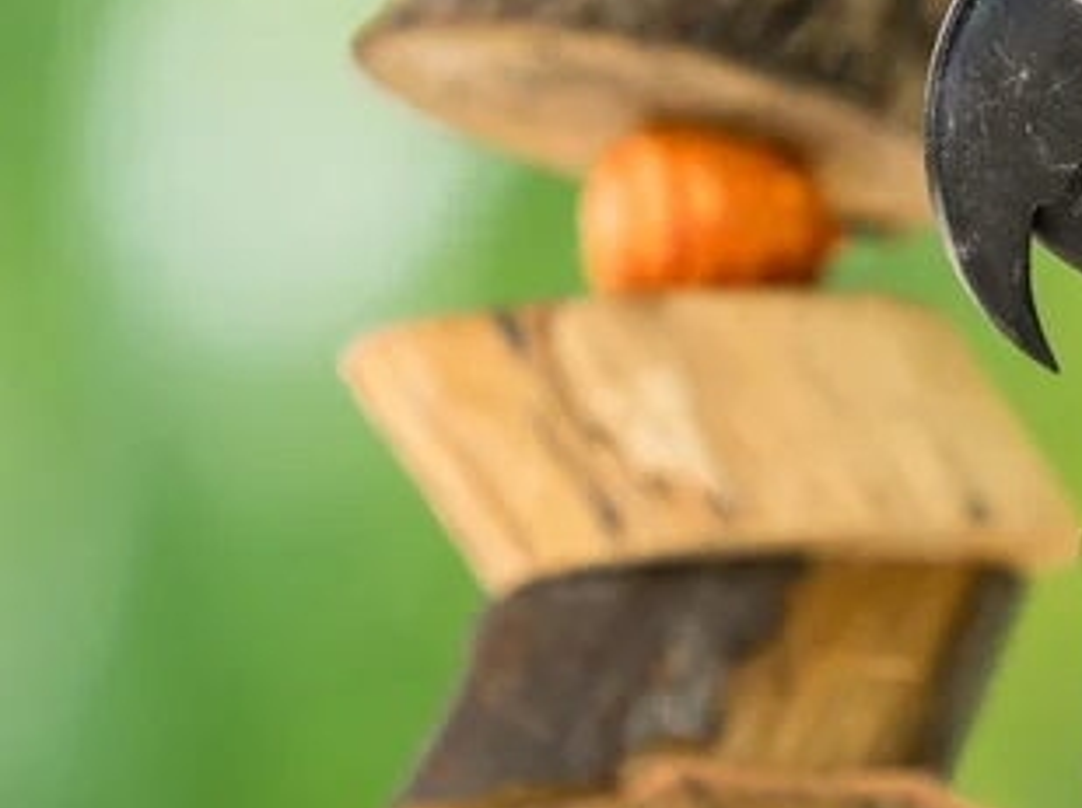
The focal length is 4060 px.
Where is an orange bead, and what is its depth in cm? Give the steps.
Location: (698, 215)
Opposite edges: (579, 211), (835, 222)
Span in pixels = sqrt((835 - 579)^2 + (222 - 211)^2) = 256 px
Physical span: about 3.0 cm
Distance = focal length * physical span / span in pixels = 4060 * 3.0 / 256 = 47.6 cm
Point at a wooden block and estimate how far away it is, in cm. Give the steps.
Location: (709, 431)
Opposite edges: (365, 410), (1038, 459)
Span in pixels = sqrt((1038 - 365)^2 + (459 - 410)^2) = 675 px
Physical span: about 7.5 cm
Distance = focal length * physical span / span in pixels = 4060 * 7.5 / 675 = 45.1 cm
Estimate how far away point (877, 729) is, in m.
0.454
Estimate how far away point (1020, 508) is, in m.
0.453
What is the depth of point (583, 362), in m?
0.452
